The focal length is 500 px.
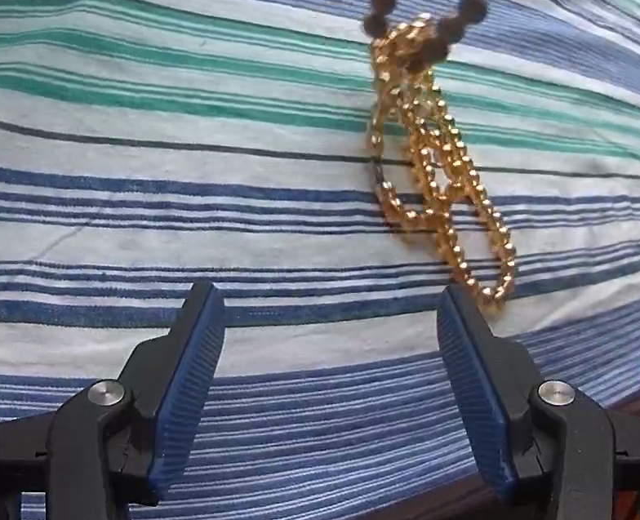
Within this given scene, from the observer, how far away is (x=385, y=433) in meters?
0.15

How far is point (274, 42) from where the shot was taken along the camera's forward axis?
0.18 m

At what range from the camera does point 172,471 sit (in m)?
0.08

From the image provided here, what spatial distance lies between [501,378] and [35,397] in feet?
0.36

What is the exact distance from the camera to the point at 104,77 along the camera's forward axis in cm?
14.9

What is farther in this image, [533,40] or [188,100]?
[533,40]

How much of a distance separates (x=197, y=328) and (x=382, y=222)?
0.304 feet

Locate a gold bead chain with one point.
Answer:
(437,164)

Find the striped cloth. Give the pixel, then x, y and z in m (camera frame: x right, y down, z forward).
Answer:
(167, 148), at (-0.049, -0.034, 0.152)

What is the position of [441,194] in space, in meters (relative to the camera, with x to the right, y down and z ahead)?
(0.046, -0.024, 0.186)

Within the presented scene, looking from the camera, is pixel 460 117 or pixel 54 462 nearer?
pixel 54 462

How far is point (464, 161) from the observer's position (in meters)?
0.20

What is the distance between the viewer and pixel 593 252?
0.718 ft

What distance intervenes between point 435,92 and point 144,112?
0.378 feet

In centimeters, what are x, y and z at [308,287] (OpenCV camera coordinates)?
(-0.4, 0.9, 15.6)

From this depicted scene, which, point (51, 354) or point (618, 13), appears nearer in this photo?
point (51, 354)

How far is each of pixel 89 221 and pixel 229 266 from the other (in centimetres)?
4.4

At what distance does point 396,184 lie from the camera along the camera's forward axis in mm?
184

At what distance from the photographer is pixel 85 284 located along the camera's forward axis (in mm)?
129
